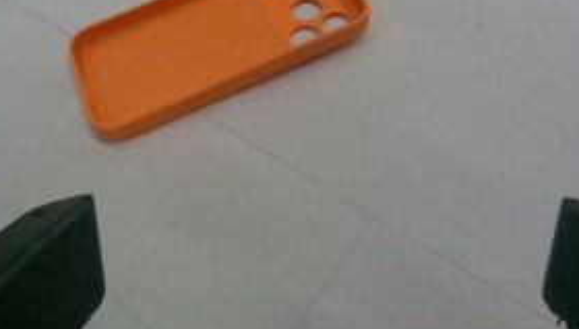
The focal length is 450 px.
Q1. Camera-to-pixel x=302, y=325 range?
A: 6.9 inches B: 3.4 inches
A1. A

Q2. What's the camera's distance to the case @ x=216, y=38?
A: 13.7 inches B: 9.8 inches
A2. B

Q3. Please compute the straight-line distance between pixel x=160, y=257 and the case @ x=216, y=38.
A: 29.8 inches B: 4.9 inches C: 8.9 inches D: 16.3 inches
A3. B

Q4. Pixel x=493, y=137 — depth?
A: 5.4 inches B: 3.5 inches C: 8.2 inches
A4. C

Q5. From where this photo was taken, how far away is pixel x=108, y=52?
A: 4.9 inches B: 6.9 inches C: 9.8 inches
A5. C

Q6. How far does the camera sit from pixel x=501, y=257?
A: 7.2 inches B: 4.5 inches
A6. A

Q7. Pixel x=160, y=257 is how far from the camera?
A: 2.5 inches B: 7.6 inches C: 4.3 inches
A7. B

